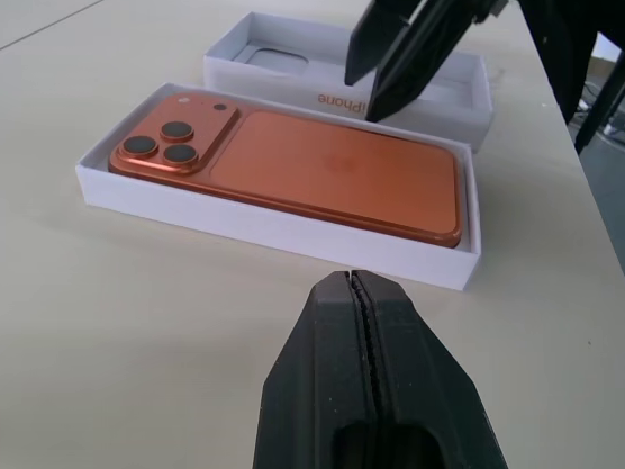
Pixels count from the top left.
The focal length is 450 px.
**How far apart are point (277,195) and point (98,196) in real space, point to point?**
3.1 inches

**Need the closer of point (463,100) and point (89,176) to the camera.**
Point (89,176)

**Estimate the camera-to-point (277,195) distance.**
7.3 inches

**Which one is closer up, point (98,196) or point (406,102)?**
Point (98,196)

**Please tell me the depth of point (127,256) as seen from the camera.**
7.0 inches

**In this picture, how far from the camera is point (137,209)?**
7.6 inches

